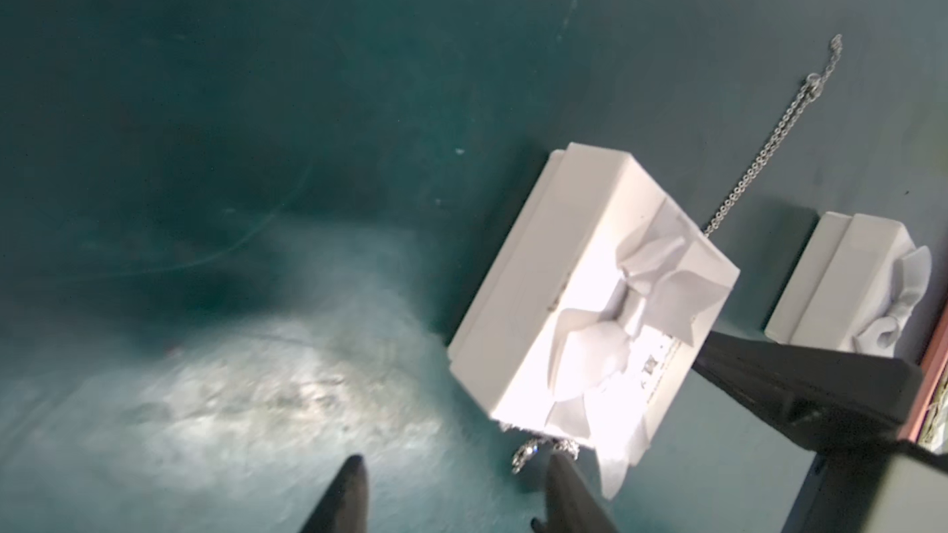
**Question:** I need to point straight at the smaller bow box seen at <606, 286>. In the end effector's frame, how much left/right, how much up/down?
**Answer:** 1.6 inches right and 0.8 inches up

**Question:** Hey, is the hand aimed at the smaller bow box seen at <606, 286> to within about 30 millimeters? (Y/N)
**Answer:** N

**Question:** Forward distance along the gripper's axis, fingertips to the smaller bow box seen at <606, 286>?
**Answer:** 1.5 inches

